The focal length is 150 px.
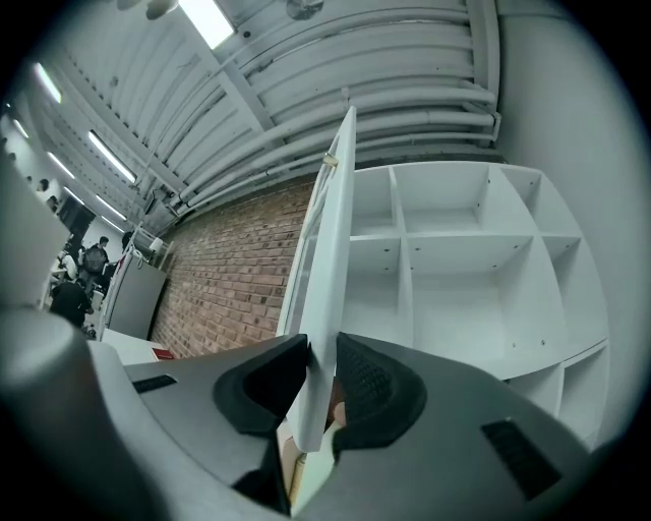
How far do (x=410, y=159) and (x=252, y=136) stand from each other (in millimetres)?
1524

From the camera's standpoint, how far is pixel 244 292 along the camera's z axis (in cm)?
86.9

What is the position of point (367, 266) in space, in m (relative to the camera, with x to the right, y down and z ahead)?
(0.148, 0.027, 0.510)

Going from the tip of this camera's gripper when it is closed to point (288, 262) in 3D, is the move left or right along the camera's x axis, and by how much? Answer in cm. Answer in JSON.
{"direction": "left", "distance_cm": 19.3}

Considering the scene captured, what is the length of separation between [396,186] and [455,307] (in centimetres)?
45.0

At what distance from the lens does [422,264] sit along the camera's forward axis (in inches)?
17.52

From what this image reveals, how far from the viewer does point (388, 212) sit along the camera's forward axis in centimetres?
66.6

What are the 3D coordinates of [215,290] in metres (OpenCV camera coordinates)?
(-0.800, 0.239, 0.986)

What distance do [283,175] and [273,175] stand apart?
110 millimetres

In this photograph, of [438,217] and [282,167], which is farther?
[282,167]

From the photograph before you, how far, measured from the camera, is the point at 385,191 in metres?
0.579

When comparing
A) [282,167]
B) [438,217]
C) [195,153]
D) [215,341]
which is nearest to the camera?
[438,217]

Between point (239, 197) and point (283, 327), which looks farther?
point (239, 197)

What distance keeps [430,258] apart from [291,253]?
689 mm

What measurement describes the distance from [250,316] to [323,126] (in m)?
1.579

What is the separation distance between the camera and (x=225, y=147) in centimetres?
138.4

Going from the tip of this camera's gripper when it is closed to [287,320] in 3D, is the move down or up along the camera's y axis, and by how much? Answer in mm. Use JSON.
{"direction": "down", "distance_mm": 85}

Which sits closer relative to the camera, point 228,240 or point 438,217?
point 438,217

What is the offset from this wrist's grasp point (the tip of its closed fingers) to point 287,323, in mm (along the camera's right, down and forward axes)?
(-73, 89, 211)

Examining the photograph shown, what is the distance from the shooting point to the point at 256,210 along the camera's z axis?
1274mm

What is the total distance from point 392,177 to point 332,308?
0.504 metres

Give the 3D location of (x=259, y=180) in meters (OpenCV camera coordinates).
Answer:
(-0.684, -0.828, 1.480)

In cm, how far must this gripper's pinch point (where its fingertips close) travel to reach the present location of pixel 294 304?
25.6

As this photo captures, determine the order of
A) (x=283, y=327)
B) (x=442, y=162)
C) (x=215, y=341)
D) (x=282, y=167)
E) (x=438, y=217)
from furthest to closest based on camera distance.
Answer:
(x=282, y=167) > (x=215, y=341) > (x=438, y=217) > (x=442, y=162) > (x=283, y=327)

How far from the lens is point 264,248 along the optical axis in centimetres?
98.1

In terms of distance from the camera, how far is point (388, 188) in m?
0.562

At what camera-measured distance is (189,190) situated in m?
1.486
